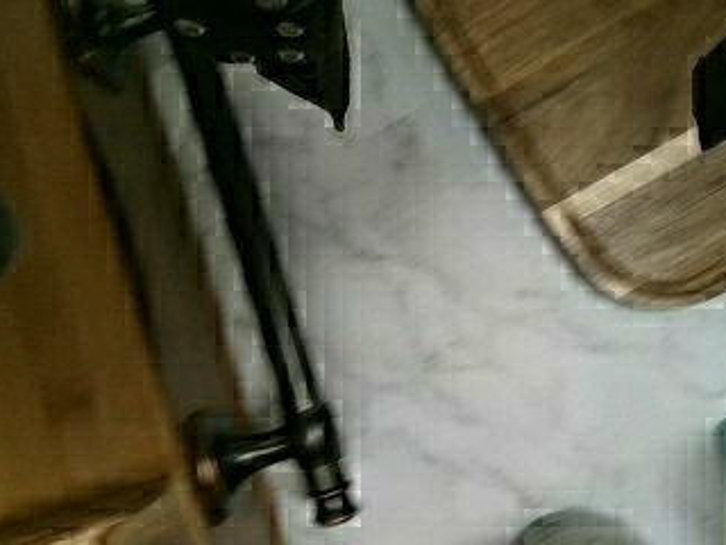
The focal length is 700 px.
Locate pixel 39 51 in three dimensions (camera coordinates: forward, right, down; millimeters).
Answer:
(309, -141, -97)

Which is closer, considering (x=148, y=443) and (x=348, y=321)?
(x=148, y=443)

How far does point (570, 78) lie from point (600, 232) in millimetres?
91

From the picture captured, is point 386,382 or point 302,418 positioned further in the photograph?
point 386,382

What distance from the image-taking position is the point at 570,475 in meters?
0.411

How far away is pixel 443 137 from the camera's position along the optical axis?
42.2 cm

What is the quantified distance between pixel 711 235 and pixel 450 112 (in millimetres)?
166

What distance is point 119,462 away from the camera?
0.298m

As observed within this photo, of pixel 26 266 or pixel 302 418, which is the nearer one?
pixel 26 266

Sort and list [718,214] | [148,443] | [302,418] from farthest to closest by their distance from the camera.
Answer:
1. [718,214]
2. [302,418]
3. [148,443]

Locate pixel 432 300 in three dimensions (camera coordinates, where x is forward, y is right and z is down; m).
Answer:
(0.421, 0.042, 0.017)

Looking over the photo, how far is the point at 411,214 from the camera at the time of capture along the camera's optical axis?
0.423 m

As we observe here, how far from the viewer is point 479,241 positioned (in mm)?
419

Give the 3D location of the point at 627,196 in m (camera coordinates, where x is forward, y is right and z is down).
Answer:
(0.400, 0.152, -0.044)

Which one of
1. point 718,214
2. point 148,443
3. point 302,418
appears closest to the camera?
point 148,443

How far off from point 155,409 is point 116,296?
2.00 inches

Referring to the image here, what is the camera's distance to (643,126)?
1.312 ft

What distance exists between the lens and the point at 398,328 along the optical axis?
0.422 m

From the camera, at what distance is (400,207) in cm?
42.4

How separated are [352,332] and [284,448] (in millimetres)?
104

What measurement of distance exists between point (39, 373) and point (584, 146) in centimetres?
30.6

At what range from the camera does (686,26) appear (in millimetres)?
400
